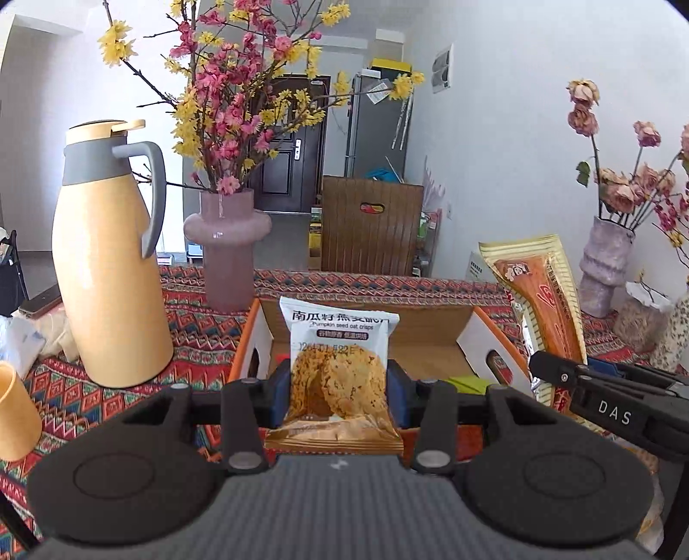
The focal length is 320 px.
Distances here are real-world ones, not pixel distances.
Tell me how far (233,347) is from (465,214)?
5.369 feet

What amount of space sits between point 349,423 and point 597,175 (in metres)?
0.779

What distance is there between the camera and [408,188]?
1210mm

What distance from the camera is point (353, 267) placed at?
1302mm

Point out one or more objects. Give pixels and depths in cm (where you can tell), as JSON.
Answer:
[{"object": "yellow thermos jug", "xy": [108, 267], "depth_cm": 27.7}, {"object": "yellow mug", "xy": [13, 414]}, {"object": "open red cardboard box", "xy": [431, 340], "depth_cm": 48.3}, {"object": "white oat crisp packet", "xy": [338, 366], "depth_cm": 13.9}]

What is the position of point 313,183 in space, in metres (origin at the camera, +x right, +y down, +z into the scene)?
(-0.392, -1.536, 4.596)

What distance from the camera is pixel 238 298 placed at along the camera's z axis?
1.758ft

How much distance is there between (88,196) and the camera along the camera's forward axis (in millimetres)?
247

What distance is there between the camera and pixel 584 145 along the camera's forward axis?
0.777 m

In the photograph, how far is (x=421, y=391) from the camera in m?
0.101

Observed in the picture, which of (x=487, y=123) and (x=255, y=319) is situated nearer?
(x=255, y=319)

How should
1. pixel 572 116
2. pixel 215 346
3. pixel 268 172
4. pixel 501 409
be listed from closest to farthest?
pixel 501 409, pixel 215 346, pixel 572 116, pixel 268 172

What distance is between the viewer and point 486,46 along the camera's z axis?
127.7 cm

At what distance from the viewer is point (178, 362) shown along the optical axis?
386mm

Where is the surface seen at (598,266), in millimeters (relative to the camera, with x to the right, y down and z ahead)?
(627, -52, 593)

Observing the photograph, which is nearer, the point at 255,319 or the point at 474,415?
the point at 474,415

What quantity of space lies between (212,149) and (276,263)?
99.76 inches

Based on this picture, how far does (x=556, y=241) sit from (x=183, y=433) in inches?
11.43
